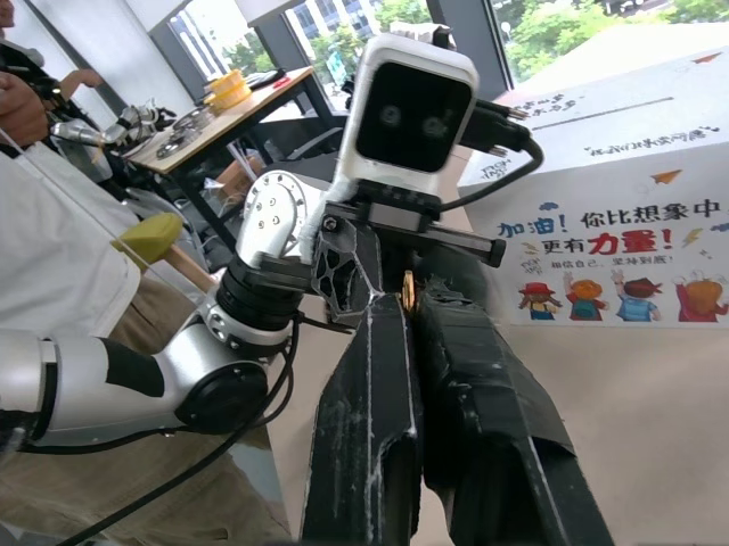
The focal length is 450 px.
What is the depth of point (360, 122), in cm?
17.4
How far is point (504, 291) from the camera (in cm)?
34.9
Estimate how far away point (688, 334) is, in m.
0.301
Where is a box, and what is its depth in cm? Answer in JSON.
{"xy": [616, 230], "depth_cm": 27.3}
